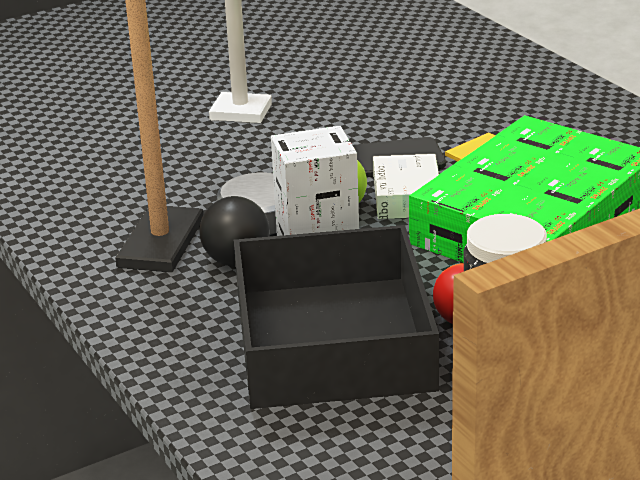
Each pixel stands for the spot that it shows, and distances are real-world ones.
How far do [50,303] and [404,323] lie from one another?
0.35m

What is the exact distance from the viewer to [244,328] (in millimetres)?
1278

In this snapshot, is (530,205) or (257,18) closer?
(530,205)

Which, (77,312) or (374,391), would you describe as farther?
(77,312)

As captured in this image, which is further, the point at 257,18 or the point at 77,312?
the point at 257,18

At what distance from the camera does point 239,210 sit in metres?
1.45

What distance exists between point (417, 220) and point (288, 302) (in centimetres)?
16.5

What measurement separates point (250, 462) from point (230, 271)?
30.2cm

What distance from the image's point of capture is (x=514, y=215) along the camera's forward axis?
4.185ft

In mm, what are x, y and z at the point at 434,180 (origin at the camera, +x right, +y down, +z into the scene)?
(116, -60, 1502)

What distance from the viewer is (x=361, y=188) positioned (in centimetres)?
154.6

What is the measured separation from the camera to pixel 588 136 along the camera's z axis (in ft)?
5.16

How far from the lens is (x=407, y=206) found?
1547mm

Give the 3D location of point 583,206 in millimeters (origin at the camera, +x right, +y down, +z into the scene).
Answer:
(256, -33, 1445)

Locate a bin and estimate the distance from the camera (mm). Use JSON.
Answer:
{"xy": [334, 306], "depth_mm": 1408}

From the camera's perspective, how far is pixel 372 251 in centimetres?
142.6

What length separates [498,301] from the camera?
0.72m

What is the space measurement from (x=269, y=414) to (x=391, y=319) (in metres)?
0.17
